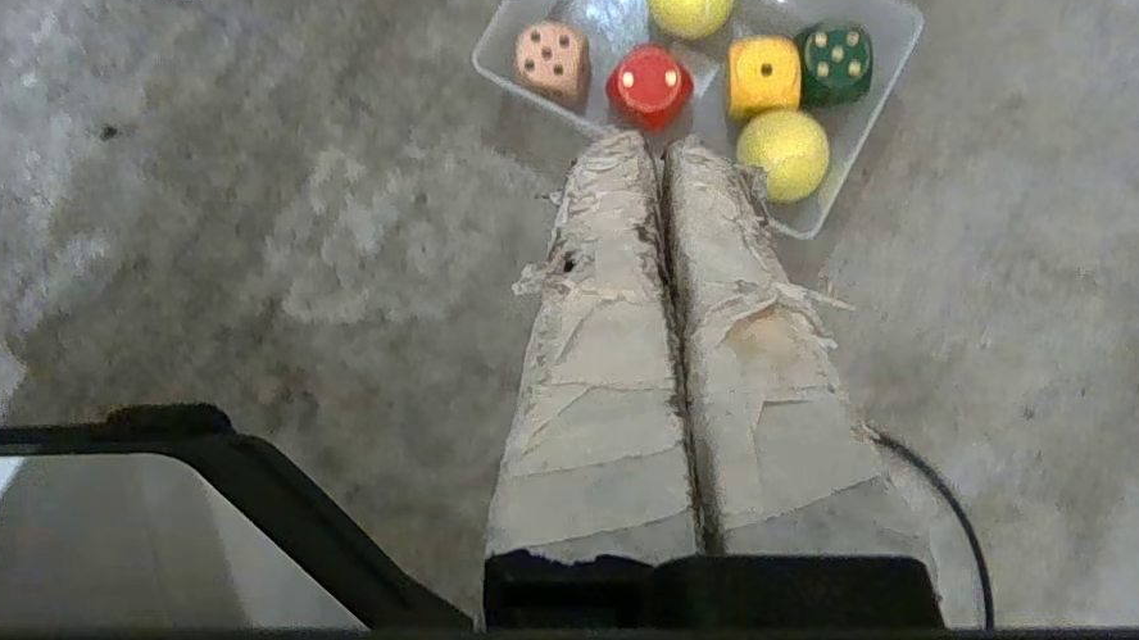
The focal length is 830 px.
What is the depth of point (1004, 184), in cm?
61.4
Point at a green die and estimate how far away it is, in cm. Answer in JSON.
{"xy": [835, 44], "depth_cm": 57.9}
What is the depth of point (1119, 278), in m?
0.60
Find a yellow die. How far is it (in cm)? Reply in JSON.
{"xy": [762, 53], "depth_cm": 58.3}
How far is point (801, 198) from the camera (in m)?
0.59
